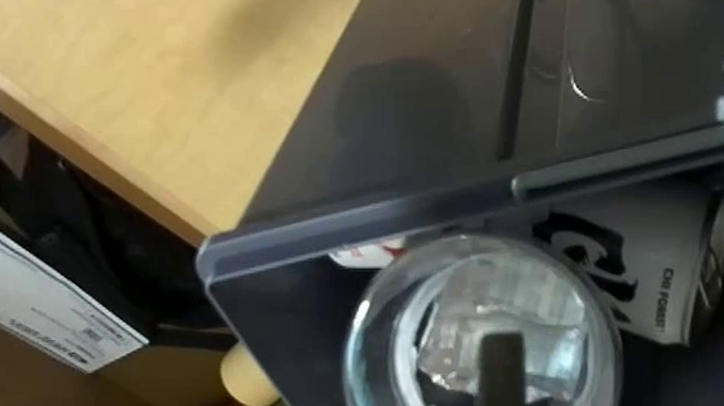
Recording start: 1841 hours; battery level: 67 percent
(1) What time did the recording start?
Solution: The recording started at 1841 hours.
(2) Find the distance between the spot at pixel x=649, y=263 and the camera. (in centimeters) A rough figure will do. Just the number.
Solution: 30
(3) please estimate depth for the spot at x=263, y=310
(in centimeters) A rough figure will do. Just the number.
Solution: 32
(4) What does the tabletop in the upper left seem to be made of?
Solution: Light-coloured wood
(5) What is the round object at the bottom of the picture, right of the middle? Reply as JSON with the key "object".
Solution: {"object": "clear round container"}
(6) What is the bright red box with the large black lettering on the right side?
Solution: The box with the large black lettering is white or pale grey, not bright red.
